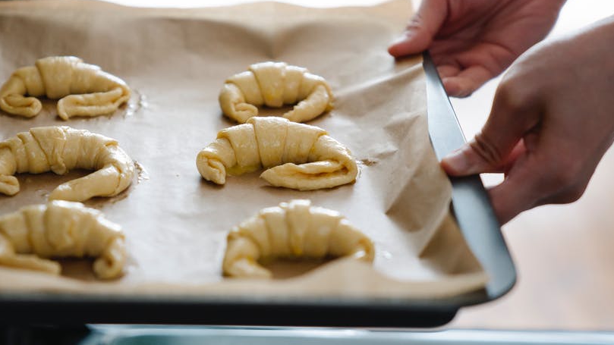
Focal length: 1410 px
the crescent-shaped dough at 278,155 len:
10.9 cm
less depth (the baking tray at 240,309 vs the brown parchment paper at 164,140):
the baking tray
